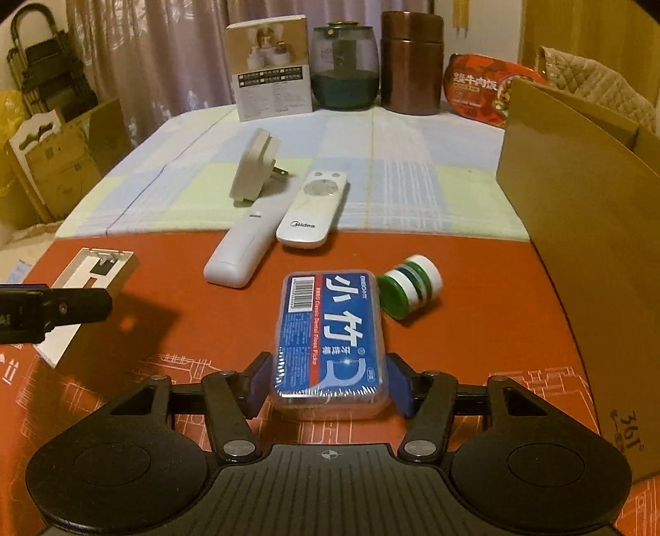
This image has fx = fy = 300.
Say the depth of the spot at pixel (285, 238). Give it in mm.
About 236 mm.
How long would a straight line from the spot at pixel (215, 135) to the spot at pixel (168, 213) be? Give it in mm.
About 227 mm.
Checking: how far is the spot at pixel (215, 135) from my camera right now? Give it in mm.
About 448 mm.
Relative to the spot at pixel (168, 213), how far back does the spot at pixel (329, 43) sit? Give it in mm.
About 93 mm.
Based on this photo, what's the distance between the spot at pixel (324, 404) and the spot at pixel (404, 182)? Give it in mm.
About 259 mm.
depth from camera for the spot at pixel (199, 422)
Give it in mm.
About 146 mm.
